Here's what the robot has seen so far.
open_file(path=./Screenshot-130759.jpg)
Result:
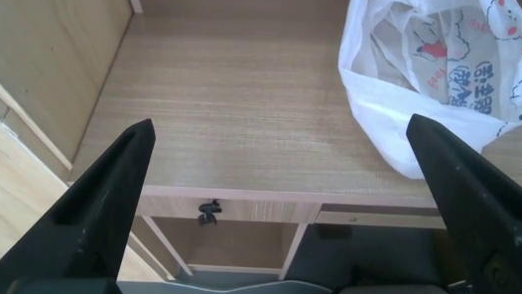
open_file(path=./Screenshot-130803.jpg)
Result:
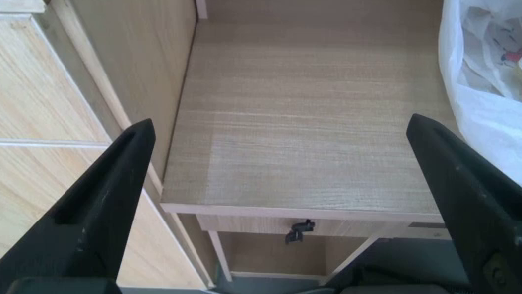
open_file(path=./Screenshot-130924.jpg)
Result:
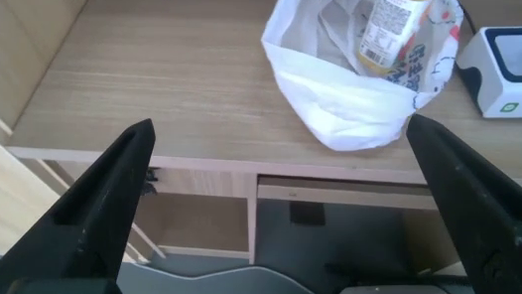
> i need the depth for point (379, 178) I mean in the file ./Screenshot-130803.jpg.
About 394 millimeters.
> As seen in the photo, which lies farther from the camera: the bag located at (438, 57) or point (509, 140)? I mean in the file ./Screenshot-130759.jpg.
The bag located at (438, 57).
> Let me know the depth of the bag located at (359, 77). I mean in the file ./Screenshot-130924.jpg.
About 367 millimeters.
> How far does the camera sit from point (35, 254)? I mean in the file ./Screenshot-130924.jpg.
About 71 millimeters.
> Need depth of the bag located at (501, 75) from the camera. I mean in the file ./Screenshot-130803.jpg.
About 482 millimeters.
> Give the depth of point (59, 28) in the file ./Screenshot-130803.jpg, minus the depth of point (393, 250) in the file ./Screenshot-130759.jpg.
-878 millimeters.
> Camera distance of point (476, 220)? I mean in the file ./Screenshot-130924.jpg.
About 92 millimeters.
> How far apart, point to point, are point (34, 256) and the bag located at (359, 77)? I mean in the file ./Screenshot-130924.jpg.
About 352 millimeters.
